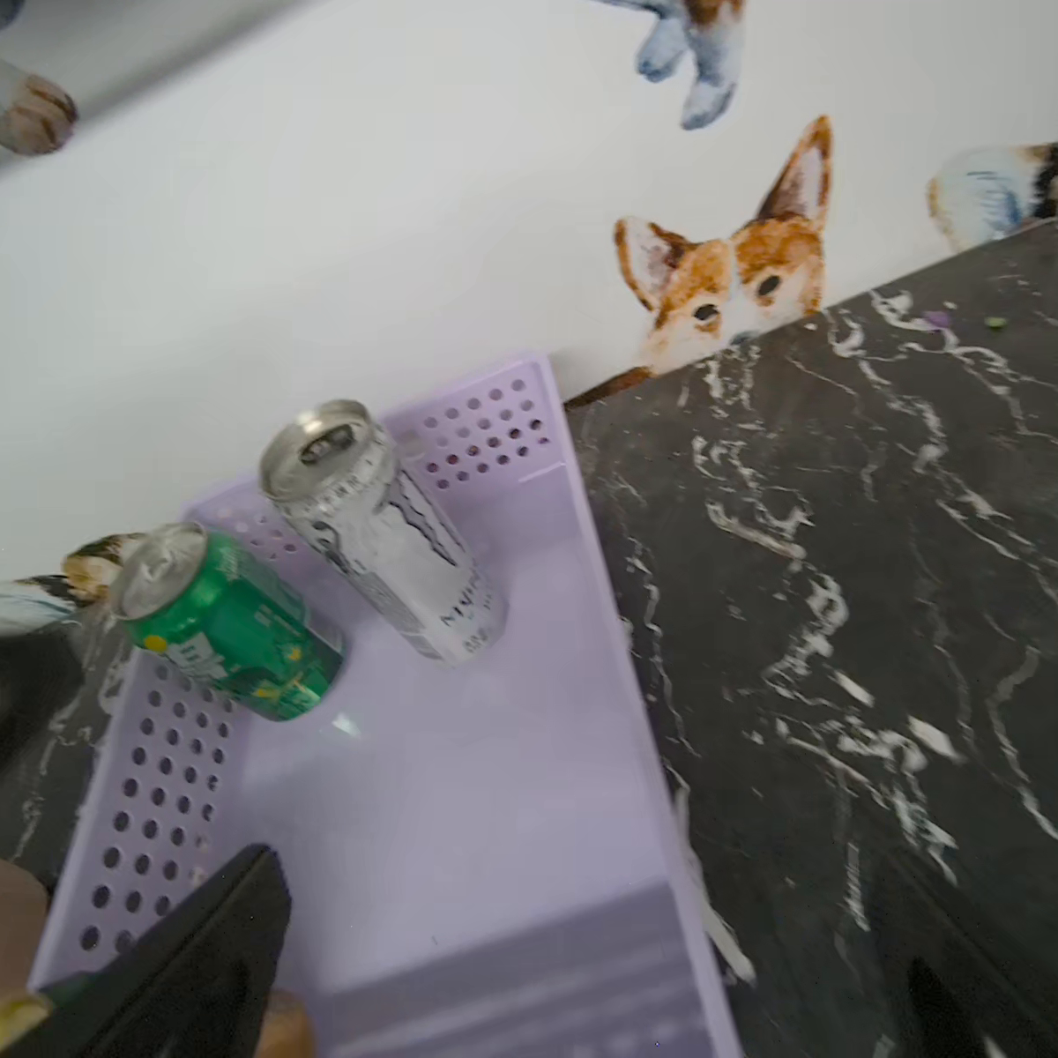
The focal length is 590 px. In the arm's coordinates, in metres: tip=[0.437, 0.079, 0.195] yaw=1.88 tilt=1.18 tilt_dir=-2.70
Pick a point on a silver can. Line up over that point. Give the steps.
Silver can: pixel (341, 487)
Spot straight below the gripper: (687, 955)
Error right in the picture ≈ -0.114 m
Error up in the picture ≈ 0.145 m
Picture right, in the arm's axes = (cos(yaw), sin(yaw)) = (cos(1.88), sin(1.88)) = (-0.304, 0.953)
Picture up, in the arm's axes = (-sin(yaw), cos(yaw)) = (-0.953, -0.304)
Move = error right × picture right + error up × picture up = -0.114 × (-0.304, 0.953) + 0.145 × (-0.953, -0.304) = (-0.104, -0.153) m
Goal = tip + move = (0.437, 0.079) + (-0.104, -0.153) = (0.333, -0.074) m
Length of the move = √((-0.104)² + (-0.153)²) = 0.185 m
Already lined up (within 0.02 m)? 0.185 ≥ 0.02, so no
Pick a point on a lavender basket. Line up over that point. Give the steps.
Lavender basket: pixel (458, 806)
Spot straight below the gripper: (687, 955)
Error right in the picture ≈ -0.123 m
Error up in the picture ≈ 0.071 m
Picture right, in the arm's axes = (cos(yaw), sin(yaw)) = (cos(1.88), sin(1.88)) = (-0.304, 0.953)
Picture up, in the arm's axes = (-sin(yaw), cos(yaw)) = (-0.953, -0.304)
Move = error right × picture right + error up × picture up = -0.123 × (-0.304, 0.953) + 0.071 × (-0.953, -0.304) = (-0.030, -0.139) m
Goal = tip + move = (0.437, 0.079) + (-0.030, -0.139) = (0.407, -0.060) m
Length of the move = √((-0.030)² + (-0.139)²) = 0.142 m
Already lined up (within 0.02 m)? 0.142 ≥ 0.02, so no
